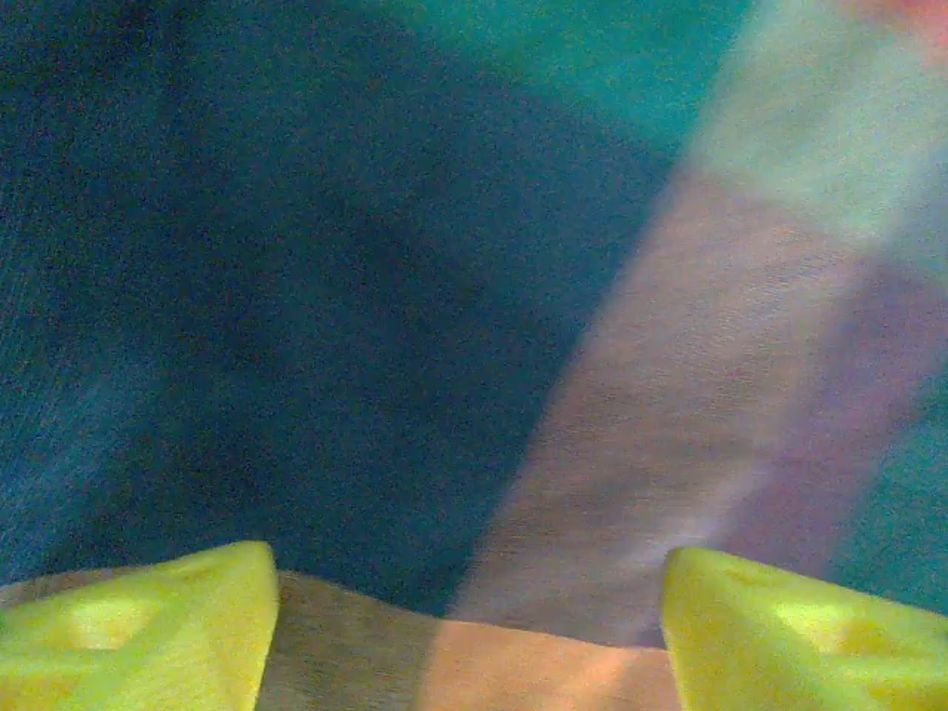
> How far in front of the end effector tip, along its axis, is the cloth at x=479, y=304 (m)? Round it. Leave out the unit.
0.04
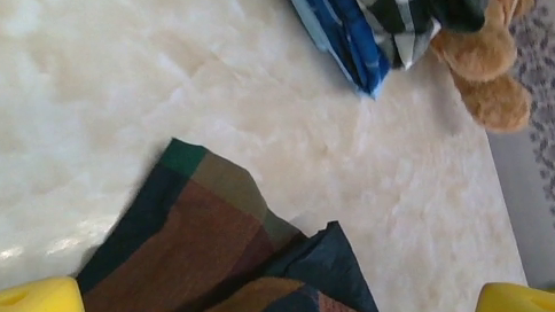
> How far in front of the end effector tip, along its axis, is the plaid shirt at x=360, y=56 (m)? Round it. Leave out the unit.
0.31
